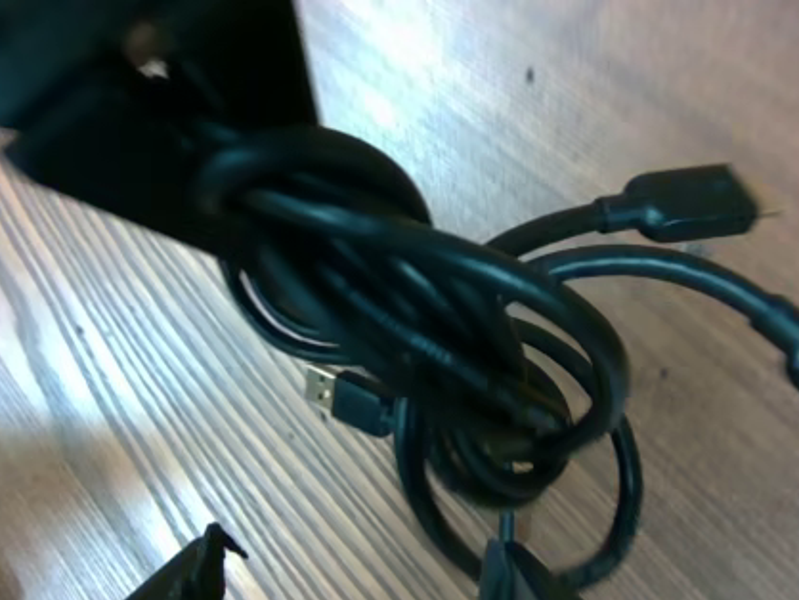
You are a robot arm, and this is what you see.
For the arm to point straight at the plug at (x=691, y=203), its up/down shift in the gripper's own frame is 1.5 inches up.
